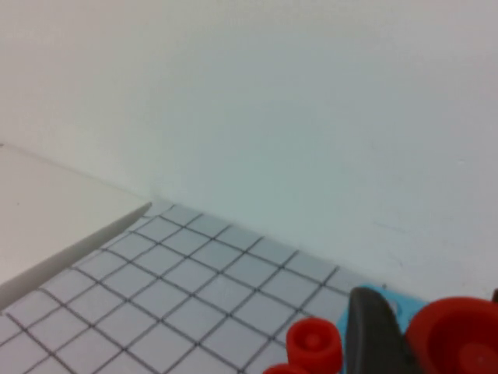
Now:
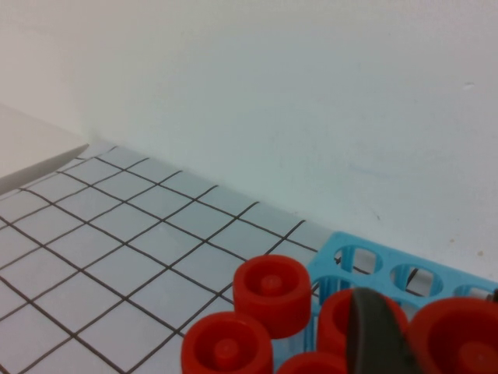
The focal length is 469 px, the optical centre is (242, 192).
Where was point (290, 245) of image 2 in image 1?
[328, 291]
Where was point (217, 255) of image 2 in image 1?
[268, 302]
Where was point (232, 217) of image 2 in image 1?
[277, 267]
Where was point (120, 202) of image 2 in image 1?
[184, 257]
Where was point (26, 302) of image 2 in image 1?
[121, 350]
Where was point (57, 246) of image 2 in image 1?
[139, 300]
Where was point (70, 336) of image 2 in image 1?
out of view
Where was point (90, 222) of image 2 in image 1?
[162, 277]
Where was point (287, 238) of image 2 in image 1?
[325, 285]
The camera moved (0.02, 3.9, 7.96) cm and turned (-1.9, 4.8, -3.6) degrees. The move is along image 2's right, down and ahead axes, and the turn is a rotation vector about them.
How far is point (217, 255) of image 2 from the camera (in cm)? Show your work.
Same point in image 1: (268, 302)
Lens distortion: small
With the camera's turn undone = (268, 302) rotated by (1.9, -4.8, 3.6) degrees = (222, 286)
Shift in y = 286 - 255 = 31 px
Pixels from centre = 286 - 192 = 94 px
Depth = (focal length * move down - pixels from centre * move ahead) / shift = (469 * 3.9 - 94 * 7.96) / 31 = (1829.1 - 748.24) / 31 = 1080.86 / 31 = 34.9 cm
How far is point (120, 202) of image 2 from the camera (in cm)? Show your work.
Same point in image 1: (184, 257)
Lens distortion: small
With the camera's turn undone = (184, 257) rotated by (1.9, -4.8, 3.6) degrees = (140, 237)
Shift in y = 237 - 202 = 35 px
Pixels from centre = 237 - 192 = 45 px
Depth = (focal length * move down - pixels from centre * move ahead) / shift = (469 * 3.9 - 45 * 7.96) / 35 = (1829.1 - 358.2) / 35 = 1470.9 / 35 = 42.0 cm
